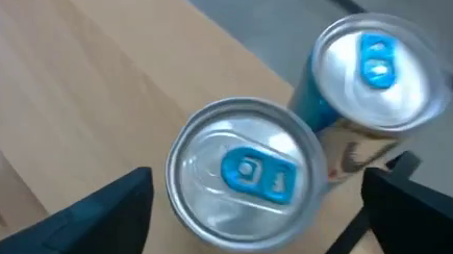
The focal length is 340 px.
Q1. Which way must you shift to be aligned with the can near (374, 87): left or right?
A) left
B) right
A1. B) right

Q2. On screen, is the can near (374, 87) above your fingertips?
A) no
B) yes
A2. B) yes

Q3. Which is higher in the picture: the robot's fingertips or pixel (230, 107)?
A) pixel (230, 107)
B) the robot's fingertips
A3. A) pixel (230, 107)

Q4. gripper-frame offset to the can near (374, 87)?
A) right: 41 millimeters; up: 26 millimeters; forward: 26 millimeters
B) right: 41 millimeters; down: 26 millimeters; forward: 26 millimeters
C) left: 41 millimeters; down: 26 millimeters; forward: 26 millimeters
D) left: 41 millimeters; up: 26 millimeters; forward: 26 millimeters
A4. A) right: 41 millimeters; up: 26 millimeters; forward: 26 millimeters

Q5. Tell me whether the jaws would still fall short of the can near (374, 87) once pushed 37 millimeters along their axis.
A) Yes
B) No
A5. B) No

